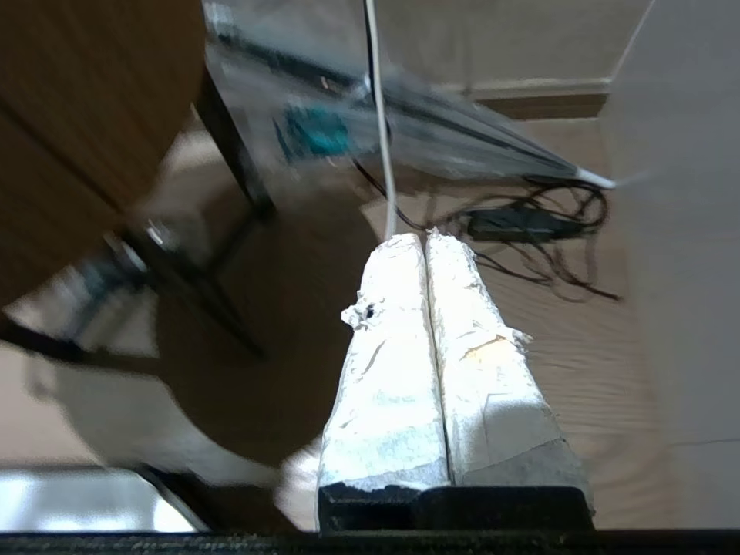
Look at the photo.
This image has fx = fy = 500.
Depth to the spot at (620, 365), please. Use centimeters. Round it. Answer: Approx. 64 cm
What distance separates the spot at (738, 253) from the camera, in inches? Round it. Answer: Approx. 18 in
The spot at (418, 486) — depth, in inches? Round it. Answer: Approx. 3 in
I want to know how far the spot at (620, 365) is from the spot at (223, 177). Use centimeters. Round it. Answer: Approx. 65 cm
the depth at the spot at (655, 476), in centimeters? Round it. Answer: Approx. 58 cm
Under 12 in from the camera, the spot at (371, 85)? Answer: No
